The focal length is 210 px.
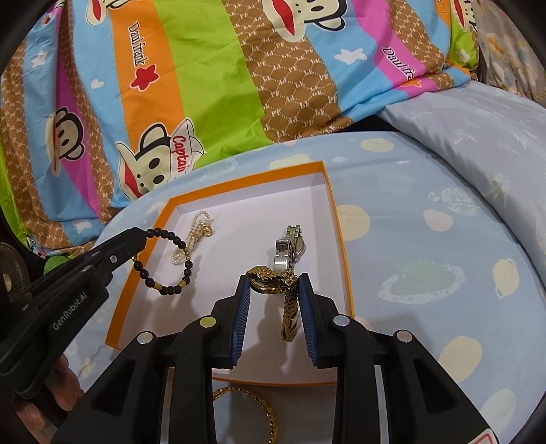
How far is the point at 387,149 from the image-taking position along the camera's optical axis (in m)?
0.26

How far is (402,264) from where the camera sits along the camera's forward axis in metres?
0.14

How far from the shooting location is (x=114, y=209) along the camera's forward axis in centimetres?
40.7

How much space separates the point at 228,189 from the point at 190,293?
131 mm

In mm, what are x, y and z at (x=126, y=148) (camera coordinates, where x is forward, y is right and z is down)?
(338, -308, -170)

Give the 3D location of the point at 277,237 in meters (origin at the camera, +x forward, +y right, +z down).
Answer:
(0.202, 0.003, 0.008)

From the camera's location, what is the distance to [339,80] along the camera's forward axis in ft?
0.98

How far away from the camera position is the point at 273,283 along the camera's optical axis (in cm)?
11.5

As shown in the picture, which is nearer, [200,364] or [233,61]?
[200,364]

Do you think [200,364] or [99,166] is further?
[99,166]

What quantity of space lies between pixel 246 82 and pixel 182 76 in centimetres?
14.0

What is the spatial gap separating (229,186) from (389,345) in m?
0.23

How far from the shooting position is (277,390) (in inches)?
4.25

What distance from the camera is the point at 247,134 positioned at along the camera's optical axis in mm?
346

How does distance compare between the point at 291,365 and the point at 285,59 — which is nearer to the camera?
the point at 291,365

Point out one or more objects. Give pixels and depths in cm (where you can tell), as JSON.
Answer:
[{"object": "pale blue planet-print bedsheet", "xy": [427, 239], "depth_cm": 14.7}, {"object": "silver metal-link wristwatch", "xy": [290, 248], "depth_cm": 16.5}, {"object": "gold charm", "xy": [196, 236], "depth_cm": 22.6}, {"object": "gold metal-link wristwatch", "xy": [270, 278], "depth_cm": 11.4}, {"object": "gold chain-link bangle", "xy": [253, 413]}]

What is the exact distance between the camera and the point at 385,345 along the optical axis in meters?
0.06

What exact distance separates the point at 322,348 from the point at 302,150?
293 millimetres
